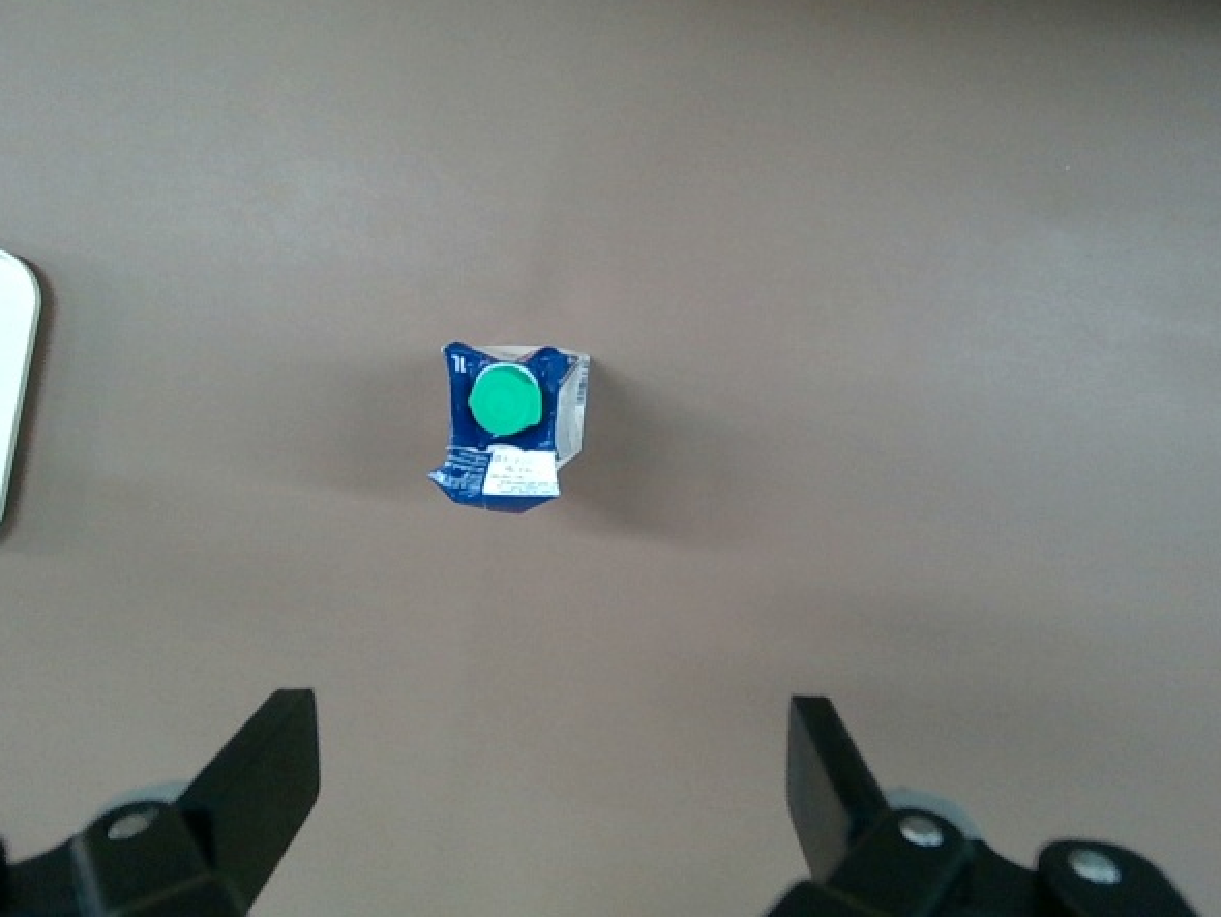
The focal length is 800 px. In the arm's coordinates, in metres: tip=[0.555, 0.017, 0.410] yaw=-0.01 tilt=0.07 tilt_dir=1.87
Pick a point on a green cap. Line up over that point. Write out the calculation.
Green cap: at (505, 398)
Going straight down, the gripper lands at: (605, 477)
Error right in the image ≈ -0.042 m
Error up in the image ≈ 0.061 m
Image right, in the arm's axes = (cos(yaw), sin(yaw)) = (cos(-0.01), sin(-0.01)) = (1.000, -0.010)
Image up, in the arm's axes = (-sin(yaw), cos(yaw)) = (0.010, 1.000)
Move = error right × image right + error up × image up = -0.042 × (1.000, -0.010) + 0.061 × (0.010, 1.000) = (-0.041, 0.061) m
Target = tip + move = (0.555, 0.017) + (-0.041, 0.061) = (0.514, 0.078) m
Length of the move = √((-0.041)² + 0.061²) = 0.073 m
Lined up before moving (within 0.02 m)? 0.073 ≥ 0.02, so no
